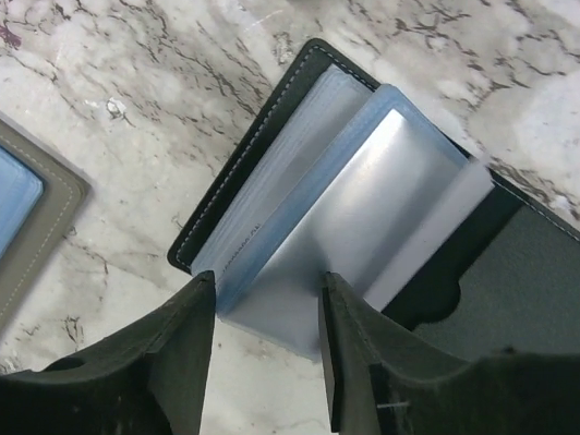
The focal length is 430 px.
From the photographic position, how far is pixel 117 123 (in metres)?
0.17

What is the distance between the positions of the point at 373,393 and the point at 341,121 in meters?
0.12

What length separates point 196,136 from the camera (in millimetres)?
168

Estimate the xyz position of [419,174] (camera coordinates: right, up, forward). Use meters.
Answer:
(0.045, 0.015, 0.149)

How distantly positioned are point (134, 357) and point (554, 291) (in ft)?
0.54

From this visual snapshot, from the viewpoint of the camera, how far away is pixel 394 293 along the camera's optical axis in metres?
0.17

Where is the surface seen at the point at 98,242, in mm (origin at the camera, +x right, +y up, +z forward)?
(-82, -11, 181)

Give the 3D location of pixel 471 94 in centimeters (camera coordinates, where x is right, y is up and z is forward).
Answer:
(6.8, 4.6, 16.0)

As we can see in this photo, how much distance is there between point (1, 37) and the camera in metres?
0.16

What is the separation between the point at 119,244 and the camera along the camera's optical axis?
181 mm

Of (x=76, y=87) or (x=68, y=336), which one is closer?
(x=76, y=87)

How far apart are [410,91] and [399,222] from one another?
50 millimetres

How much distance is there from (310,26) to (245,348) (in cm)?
13.6

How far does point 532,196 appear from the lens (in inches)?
6.63

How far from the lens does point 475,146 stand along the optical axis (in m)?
0.16

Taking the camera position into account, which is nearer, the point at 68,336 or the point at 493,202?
the point at 493,202

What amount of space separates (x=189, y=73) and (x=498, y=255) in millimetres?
140

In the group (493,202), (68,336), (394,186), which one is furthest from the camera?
(68,336)

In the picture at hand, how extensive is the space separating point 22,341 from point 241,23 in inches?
6.78

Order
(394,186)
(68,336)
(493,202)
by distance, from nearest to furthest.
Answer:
(394,186) → (493,202) → (68,336)

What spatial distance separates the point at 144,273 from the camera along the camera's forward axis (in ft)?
0.60

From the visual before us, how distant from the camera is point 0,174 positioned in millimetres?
163
